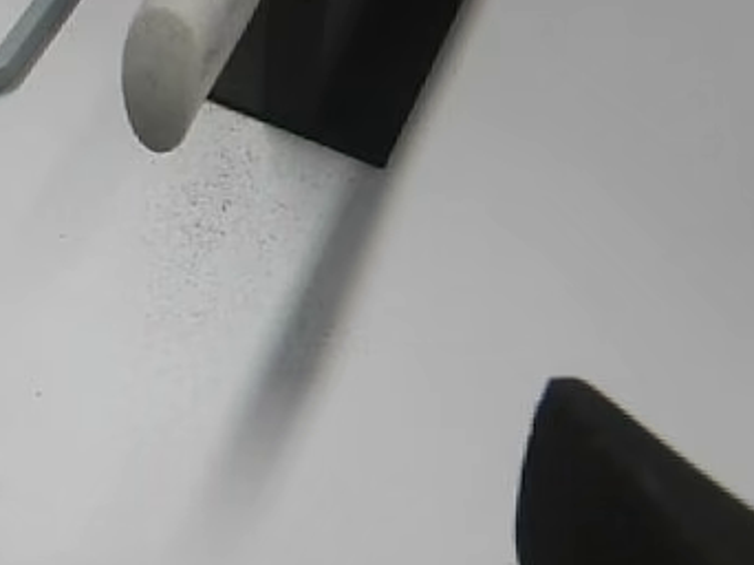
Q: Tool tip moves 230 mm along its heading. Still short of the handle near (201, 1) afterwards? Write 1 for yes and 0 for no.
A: 0
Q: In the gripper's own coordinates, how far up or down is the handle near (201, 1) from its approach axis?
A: 26 mm up
